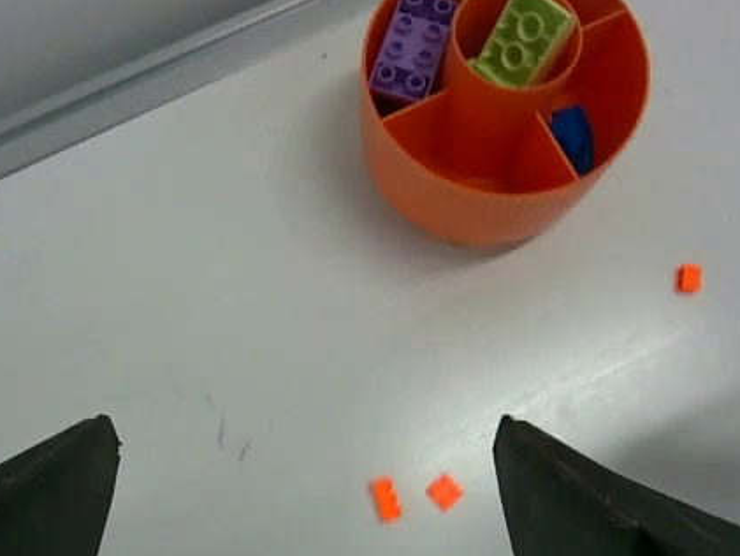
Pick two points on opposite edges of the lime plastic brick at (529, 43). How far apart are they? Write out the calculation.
Physical span: about 3.6 cm
Endpoints: (496, 21), (555, 60)
Apparent span = sqrt((555 - 496)^2 + (60 - 21)^2) = 71 px
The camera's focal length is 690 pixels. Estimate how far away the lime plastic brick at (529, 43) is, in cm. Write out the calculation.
Depth = focal length * physical span / apparent span = 690 * 3.6 / 71 = 35.0 cm
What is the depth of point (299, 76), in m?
0.458
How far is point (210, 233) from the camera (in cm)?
43.5
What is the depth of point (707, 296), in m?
0.423
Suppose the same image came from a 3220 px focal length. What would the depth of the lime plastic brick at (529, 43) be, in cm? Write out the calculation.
Depth = focal length * physical span / apparent span = 3220 * 3.6 / 71 = 163.3 cm
